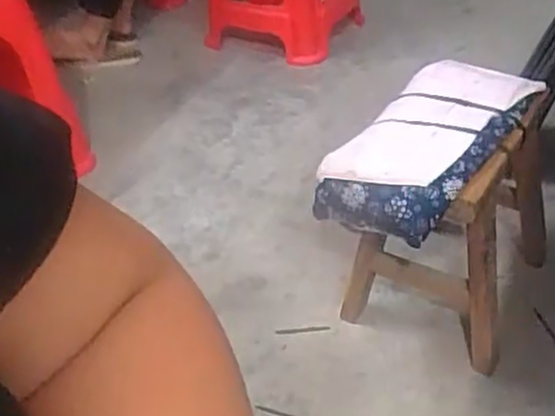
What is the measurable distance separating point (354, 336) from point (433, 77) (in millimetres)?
431

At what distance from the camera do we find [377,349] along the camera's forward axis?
1.114 m

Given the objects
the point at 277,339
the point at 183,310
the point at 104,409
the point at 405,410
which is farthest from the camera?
the point at 277,339

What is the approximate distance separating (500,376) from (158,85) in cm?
102.8

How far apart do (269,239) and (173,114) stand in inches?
17.32

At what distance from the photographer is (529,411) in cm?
99.0

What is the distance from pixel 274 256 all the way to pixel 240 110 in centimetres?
47.9

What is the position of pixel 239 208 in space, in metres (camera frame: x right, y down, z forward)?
(-0.072, -0.001, 1.350)

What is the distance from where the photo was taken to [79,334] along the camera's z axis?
0.288 meters

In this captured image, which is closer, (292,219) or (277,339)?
(277,339)

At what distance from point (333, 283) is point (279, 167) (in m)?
0.340

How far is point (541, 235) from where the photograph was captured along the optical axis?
1.243m

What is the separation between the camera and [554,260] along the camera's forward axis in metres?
1.265

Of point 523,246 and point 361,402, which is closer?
point 361,402

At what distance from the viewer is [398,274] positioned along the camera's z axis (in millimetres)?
1063

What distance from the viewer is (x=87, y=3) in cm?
172.0

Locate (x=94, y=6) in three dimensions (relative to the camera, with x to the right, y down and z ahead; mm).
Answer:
(-449, -496, 1705)

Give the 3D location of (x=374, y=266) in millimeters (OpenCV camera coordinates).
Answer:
(150, 90, 1072)

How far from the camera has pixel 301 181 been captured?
4.608ft

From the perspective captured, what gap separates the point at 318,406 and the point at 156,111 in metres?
0.801

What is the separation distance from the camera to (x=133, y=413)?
278mm

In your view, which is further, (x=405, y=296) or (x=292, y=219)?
(x=292, y=219)

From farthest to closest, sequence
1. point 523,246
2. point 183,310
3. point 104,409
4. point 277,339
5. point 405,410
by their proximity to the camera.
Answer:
point 523,246 > point 277,339 > point 405,410 > point 183,310 > point 104,409
